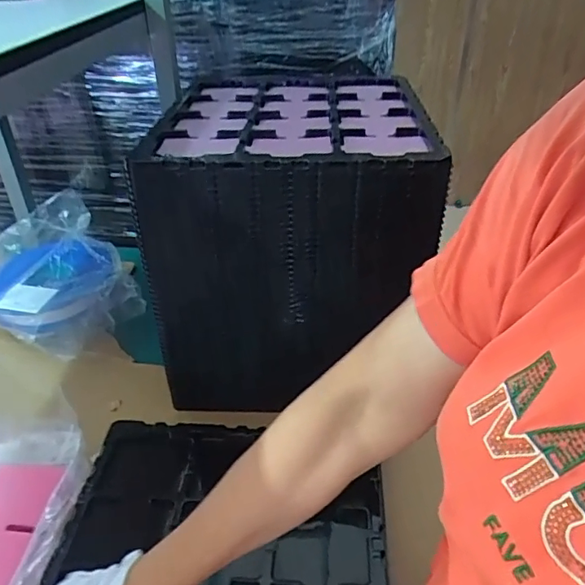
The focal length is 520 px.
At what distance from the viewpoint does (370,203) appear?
0.549 meters

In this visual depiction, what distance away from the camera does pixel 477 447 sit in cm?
23.8

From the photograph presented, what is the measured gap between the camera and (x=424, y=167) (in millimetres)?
524

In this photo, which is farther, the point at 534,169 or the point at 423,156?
the point at 423,156

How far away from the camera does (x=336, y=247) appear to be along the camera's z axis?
611 mm

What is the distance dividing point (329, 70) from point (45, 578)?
85.7 centimetres

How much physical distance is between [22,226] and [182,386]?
1.487 ft

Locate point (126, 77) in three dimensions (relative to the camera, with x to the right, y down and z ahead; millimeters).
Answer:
(-309, -400, 965)

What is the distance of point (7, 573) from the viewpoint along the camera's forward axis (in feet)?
1.755

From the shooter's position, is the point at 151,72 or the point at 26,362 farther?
the point at 151,72

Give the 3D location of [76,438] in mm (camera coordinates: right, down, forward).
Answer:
(-274, 186, 658)

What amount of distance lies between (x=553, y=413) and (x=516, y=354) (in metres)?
0.034

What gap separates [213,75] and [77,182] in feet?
1.325

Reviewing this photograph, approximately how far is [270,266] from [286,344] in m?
0.131

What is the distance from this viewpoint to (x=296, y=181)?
1.751 feet

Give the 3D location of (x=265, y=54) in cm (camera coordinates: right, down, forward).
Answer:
(-5.0, -43.1, 93.9)

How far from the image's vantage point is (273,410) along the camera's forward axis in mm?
736

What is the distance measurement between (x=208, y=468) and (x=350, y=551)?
7.91 inches

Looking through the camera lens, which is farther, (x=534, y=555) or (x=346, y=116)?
(x=346, y=116)

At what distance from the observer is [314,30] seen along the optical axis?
891 mm

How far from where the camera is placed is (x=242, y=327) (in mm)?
687

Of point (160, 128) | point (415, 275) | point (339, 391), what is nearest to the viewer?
point (415, 275)

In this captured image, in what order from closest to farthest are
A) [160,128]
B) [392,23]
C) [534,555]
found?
[534,555] → [160,128] → [392,23]
